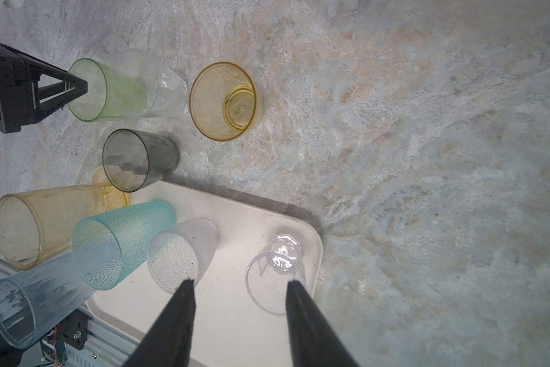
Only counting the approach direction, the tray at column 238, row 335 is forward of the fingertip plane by 5.4 in.
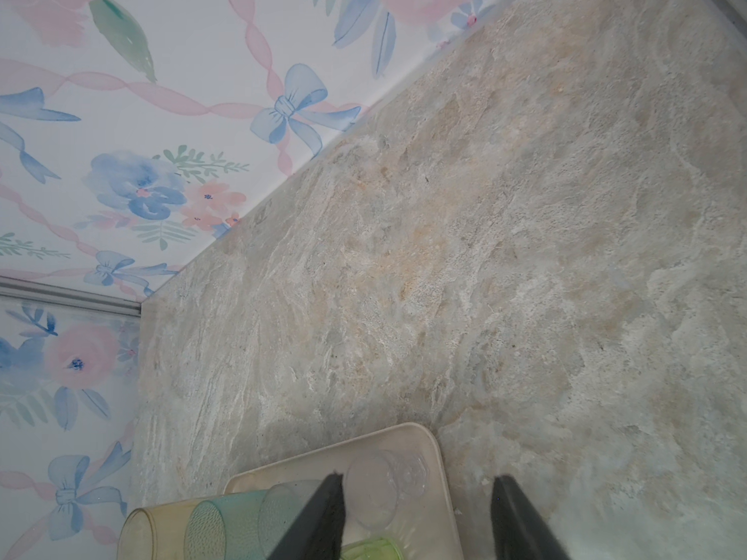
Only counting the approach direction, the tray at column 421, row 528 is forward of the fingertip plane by 6.3 in.
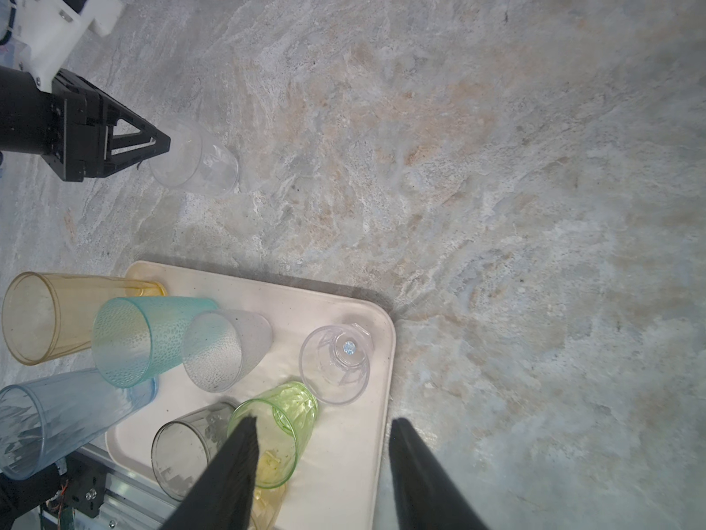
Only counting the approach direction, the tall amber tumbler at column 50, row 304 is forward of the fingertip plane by 6.8 in.
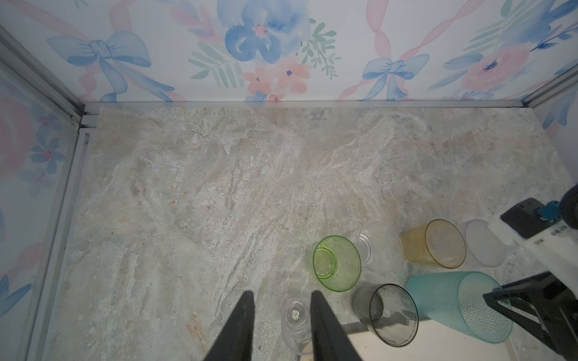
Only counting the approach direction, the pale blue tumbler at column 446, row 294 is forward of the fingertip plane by 5.0 in.
